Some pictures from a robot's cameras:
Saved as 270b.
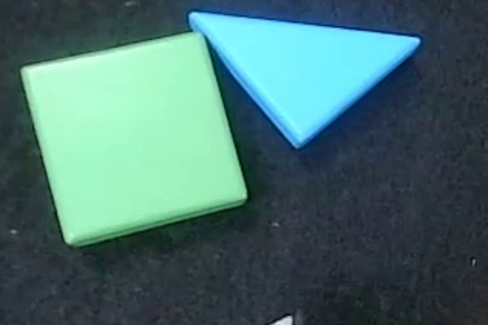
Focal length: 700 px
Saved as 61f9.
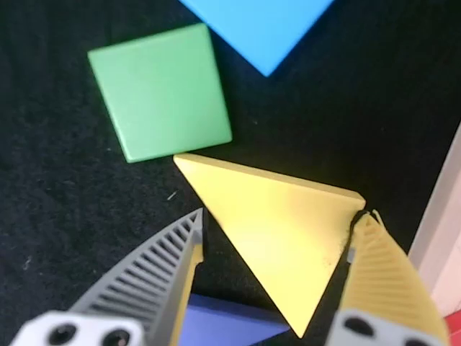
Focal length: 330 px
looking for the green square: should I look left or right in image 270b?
Left

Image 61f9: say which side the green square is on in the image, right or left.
Left

